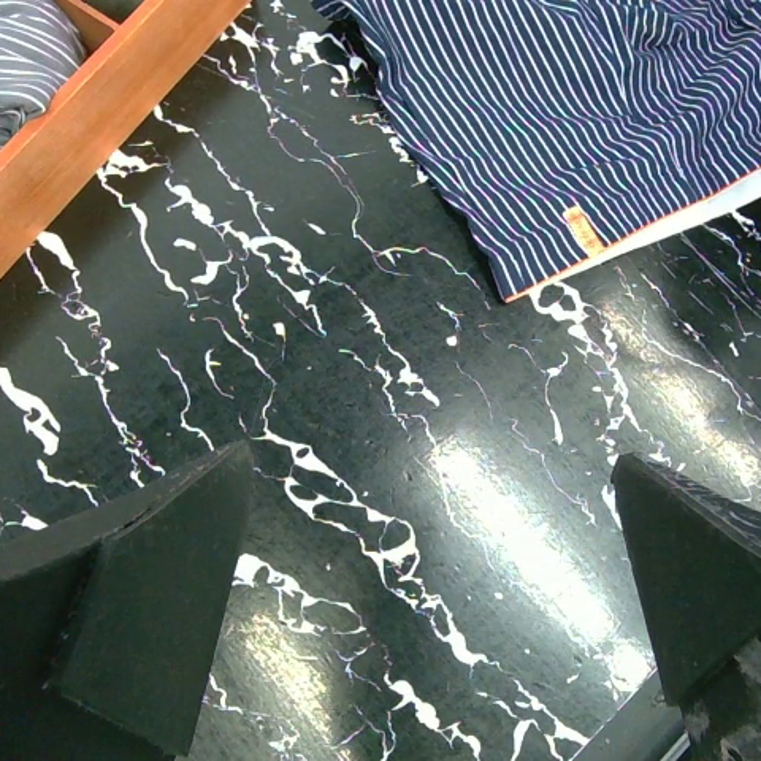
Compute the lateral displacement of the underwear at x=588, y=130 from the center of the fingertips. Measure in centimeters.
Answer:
8.6 to the right
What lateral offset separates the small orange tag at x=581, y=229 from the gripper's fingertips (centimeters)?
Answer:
7.7 to the right
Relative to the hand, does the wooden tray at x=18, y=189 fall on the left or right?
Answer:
left
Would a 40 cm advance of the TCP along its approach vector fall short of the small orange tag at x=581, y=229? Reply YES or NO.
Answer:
NO
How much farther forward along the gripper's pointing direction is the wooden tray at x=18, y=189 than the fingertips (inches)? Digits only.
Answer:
6.8
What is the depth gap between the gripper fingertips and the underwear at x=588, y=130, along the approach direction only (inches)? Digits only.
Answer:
10.6
